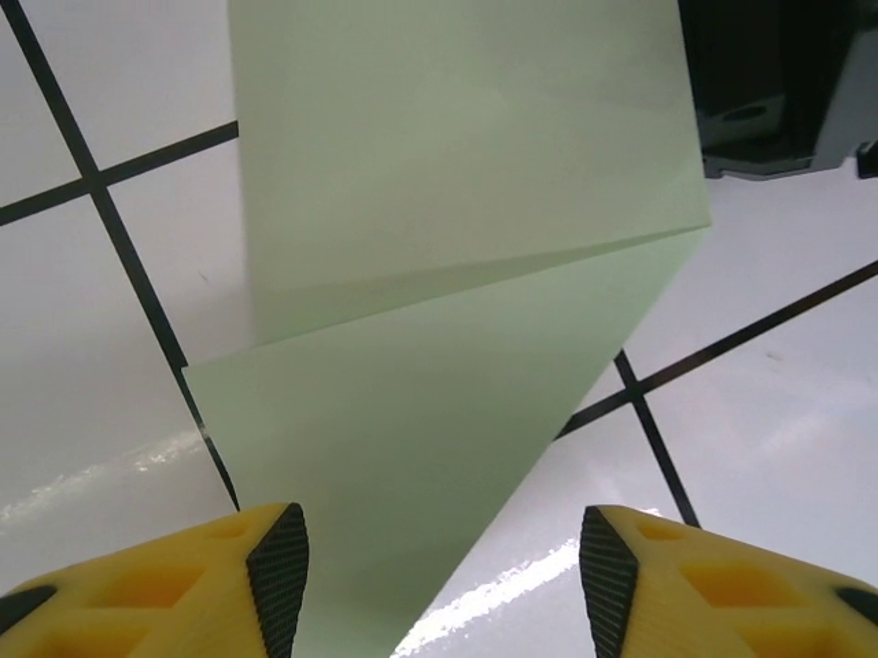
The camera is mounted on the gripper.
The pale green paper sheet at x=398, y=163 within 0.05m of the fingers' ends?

No.

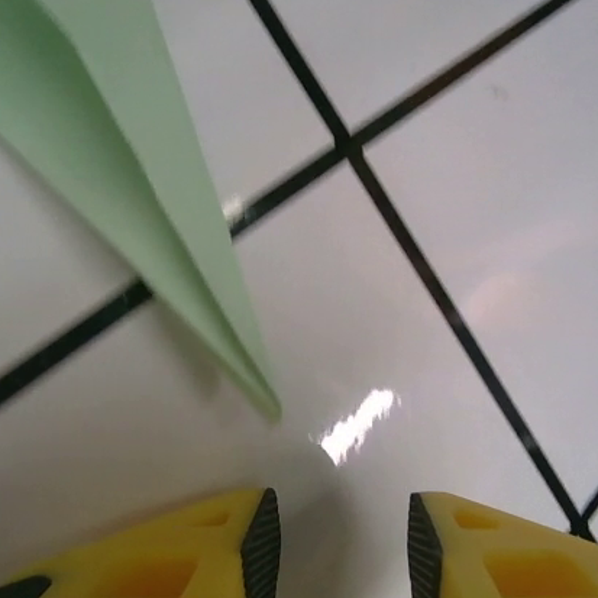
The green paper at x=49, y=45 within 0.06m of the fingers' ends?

No.

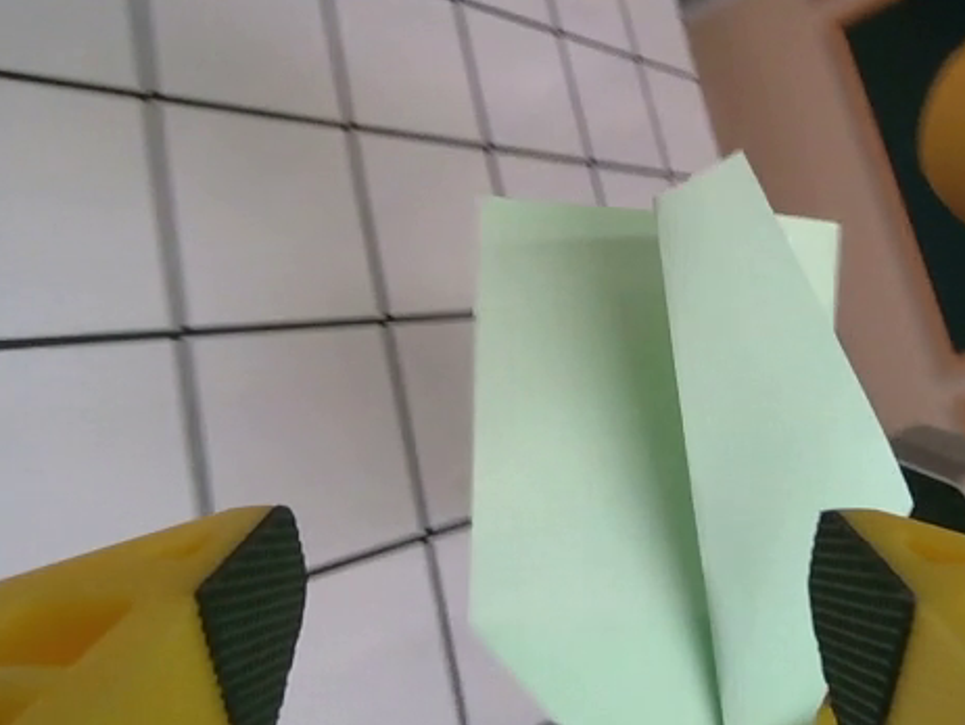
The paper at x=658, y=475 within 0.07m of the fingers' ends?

No.

